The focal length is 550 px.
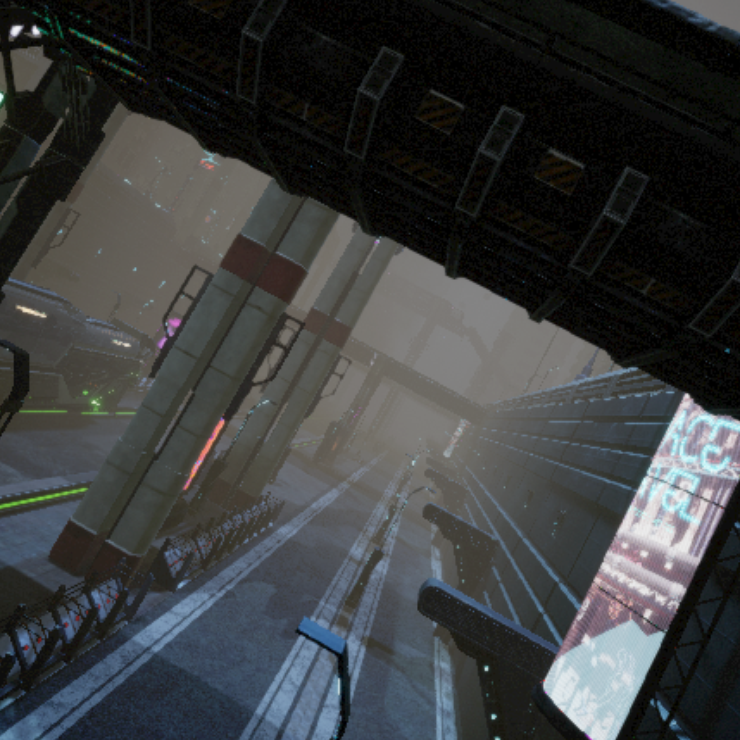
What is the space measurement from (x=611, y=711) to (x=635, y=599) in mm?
2276

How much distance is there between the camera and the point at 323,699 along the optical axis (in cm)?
1572

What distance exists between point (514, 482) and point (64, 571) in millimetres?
20355

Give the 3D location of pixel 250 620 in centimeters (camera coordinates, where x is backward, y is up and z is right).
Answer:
(-1791, -782, -365)

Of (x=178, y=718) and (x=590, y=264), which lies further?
(x=178, y=718)

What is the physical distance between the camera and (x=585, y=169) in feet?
17.1

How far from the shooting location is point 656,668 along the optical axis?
833 centimetres

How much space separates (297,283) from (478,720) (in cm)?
1397

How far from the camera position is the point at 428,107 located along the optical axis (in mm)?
5432

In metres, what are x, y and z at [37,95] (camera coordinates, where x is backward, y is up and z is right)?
(-9.18, 4.38, -5.25)

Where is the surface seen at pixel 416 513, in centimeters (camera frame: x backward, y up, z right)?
(-5155, -1327, 452)

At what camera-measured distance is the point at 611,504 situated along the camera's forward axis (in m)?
14.2

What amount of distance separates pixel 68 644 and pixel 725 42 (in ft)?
49.2

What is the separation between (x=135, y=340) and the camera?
3257 cm

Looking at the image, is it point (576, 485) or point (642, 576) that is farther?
point (576, 485)

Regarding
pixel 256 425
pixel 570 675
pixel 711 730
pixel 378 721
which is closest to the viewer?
pixel 711 730

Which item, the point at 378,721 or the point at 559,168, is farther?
the point at 378,721

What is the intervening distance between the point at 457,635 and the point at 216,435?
13.0 meters

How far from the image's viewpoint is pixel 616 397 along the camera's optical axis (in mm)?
19804

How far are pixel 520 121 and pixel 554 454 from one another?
63.7 ft

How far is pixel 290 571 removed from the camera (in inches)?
914

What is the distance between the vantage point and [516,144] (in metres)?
5.31

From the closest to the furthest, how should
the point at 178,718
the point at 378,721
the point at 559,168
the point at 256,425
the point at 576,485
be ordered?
the point at 559,168, the point at 178,718, the point at 378,721, the point at 576,485, the point at 256,425
